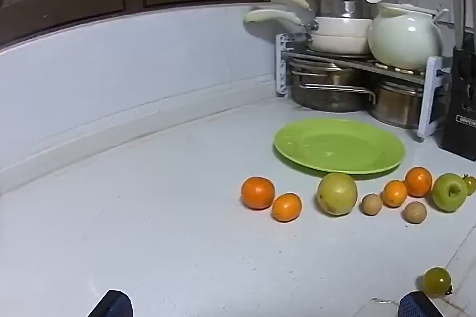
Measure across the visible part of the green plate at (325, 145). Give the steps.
True span ≈ 22.3 cm
Opposite edges: (274, 140), (405, 151)
Apparent span = √((405 - 274)² + (151 - 140)²) = 131 px
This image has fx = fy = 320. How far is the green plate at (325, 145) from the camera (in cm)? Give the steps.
Depth = focal length × true span / apparent span = 320 × 22.3 / 131 = 54.5 cm
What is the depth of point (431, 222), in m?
0.37
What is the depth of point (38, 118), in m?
0.47
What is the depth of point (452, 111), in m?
0.52
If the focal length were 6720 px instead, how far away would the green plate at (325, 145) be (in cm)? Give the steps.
Depth = focal length × true span / apparent span = 6720 × 22.3 / 131 = 1143.9 cm
